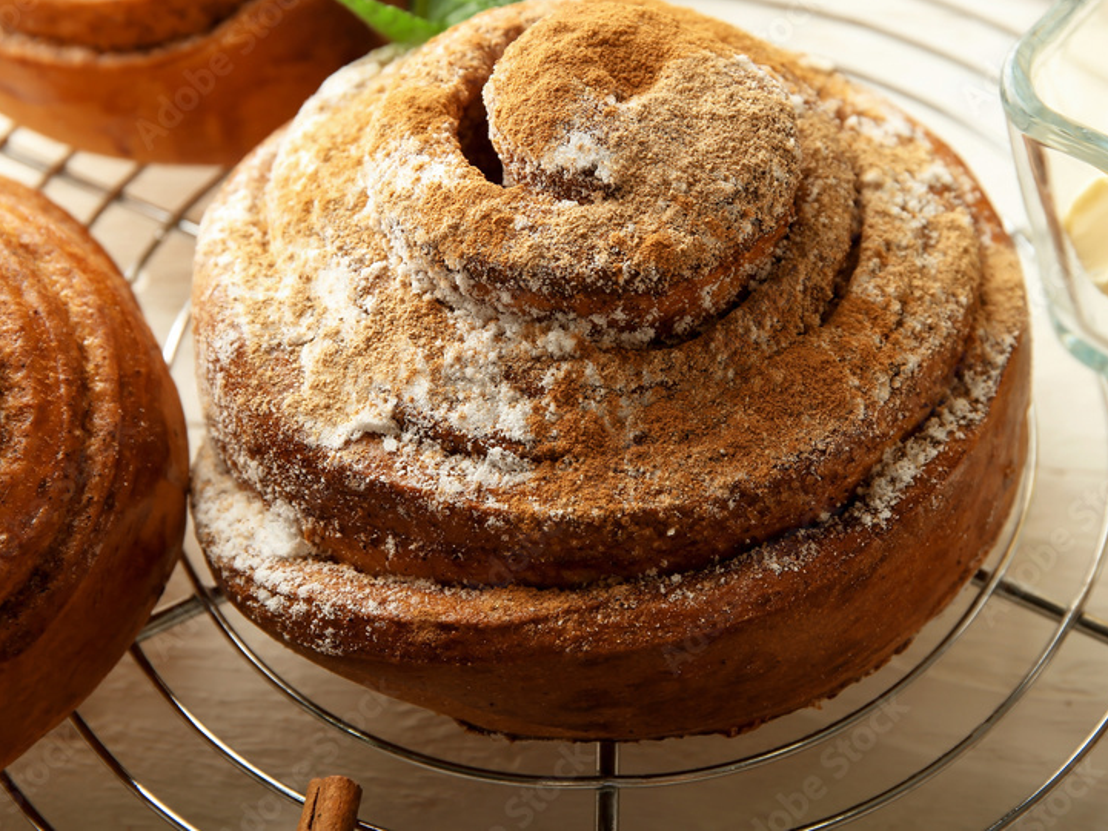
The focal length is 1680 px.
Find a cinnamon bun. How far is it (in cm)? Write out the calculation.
Pixel: (606, 374)
Edges: (200, 374), (1024, 380)
Span in pixels = sqrt((1024 - 200)**2 + (380 - 374)**2) = 824 px
Actual span ~ 9.9 cm
Distance = focal length * actual span / span in pixels = 1680 * 9.9 / 824 = 20.2 cm
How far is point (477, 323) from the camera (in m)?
0.201
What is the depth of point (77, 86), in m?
0.266
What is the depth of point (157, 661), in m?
0.248
